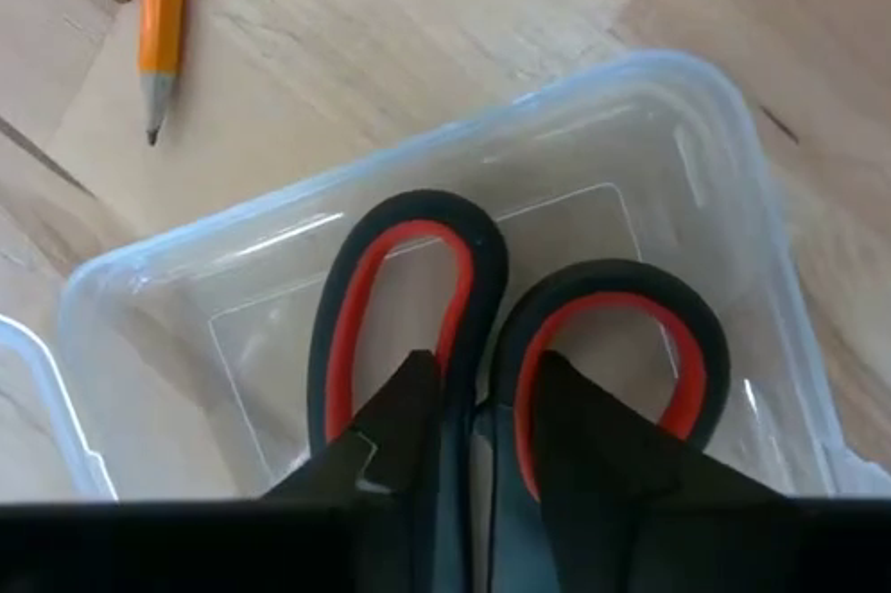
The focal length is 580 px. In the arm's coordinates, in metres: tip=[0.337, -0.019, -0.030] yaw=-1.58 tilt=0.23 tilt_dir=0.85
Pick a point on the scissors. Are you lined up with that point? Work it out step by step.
Scissors: at (420, 214)
Going straight down, the gripper lands at: (485, 377)
Gap right in the picture: about -0.012 m
Gap up in the picture: about 0.031 m
Picture right, in the arm's axes = (cos(yaw), sin(yaw)) = (cos(-1.58), sin(-1.58)) = (-0.009, -1.000)
Picture up, in the arm's axes = (-sin(yaw), cos(yaw)) = (1.000, -0.009)
Move = gap right * picture right + gap up * picture up = -0.012 * (-0.009, -1.000) + 0.031 * (1.000, -0.009) = (0.031, 0.012) m
Goal = tip + move = (0.337, -0.019) + (0.031, 0.012) = (0.368, -0.007) m
Distance to move = sqrt(0.031^2 + 0.012^2) = 0.033 m
Lined up (within 0.02 m)? 0.033 >= 0.02, so no
